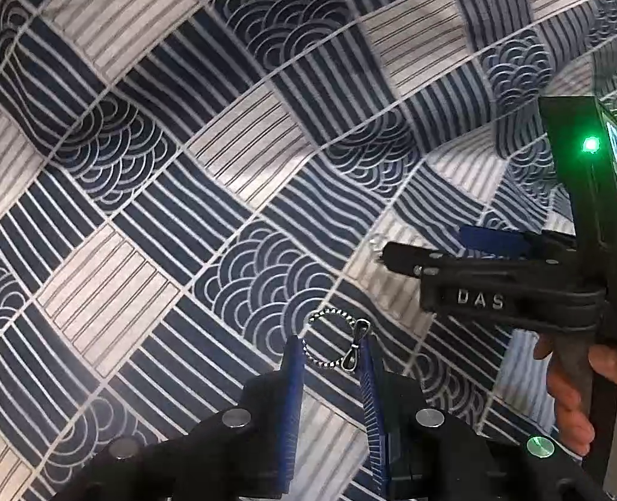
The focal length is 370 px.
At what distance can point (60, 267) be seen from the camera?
0.198m

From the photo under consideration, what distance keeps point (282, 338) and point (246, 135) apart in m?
0.142

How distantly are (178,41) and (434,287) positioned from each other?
198mm

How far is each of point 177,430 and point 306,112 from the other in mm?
224

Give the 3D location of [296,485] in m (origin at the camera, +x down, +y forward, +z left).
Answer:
(0.132, 0.178, 0.008)

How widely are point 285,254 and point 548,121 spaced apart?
0.576 feet

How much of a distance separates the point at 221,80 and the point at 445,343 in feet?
0.776

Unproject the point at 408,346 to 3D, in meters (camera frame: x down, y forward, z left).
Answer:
(0.065, 0.236, -0.067)

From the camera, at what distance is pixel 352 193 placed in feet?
0.916

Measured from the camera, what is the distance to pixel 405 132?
283 mm

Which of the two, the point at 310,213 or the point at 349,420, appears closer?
the point at 349,420

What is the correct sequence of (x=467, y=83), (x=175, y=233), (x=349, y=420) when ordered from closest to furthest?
(x=349, y=420)
(x=175, y=233)
(x=467, y=83)

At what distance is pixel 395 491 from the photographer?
0.063m

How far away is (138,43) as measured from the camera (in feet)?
0.583

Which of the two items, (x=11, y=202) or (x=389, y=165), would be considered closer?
(x=11, y=202)

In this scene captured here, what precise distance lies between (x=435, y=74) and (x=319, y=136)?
0.343 ft

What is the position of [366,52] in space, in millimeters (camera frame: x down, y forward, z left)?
(-139, 231, -39)

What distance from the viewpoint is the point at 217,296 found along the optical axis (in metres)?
0.220

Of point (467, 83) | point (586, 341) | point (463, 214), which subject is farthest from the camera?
point (463, 214)

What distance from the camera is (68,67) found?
171mm

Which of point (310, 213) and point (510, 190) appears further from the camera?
point (510, 190)

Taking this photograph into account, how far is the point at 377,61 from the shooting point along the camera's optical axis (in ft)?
0.780

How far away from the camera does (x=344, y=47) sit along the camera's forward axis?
0.740ft
